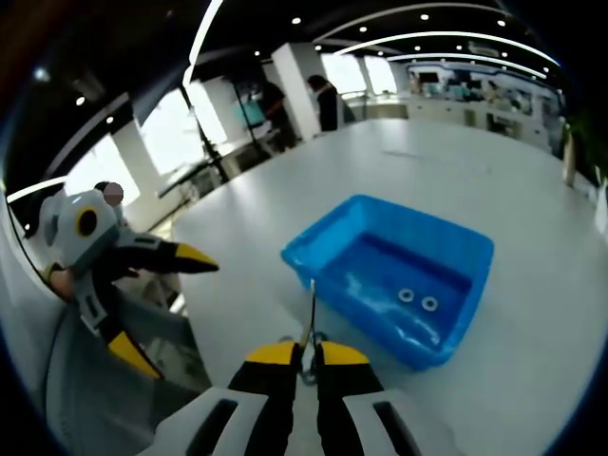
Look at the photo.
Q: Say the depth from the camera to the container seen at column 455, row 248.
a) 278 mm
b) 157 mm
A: b)
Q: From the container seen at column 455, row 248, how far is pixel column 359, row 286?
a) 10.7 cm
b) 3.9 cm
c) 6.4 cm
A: a)
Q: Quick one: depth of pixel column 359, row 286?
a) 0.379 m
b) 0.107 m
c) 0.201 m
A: c)
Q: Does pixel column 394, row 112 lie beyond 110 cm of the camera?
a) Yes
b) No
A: a)
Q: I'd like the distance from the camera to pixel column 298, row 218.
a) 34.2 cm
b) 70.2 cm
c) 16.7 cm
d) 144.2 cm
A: a)
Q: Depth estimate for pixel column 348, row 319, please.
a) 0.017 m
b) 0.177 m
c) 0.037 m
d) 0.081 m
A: b)
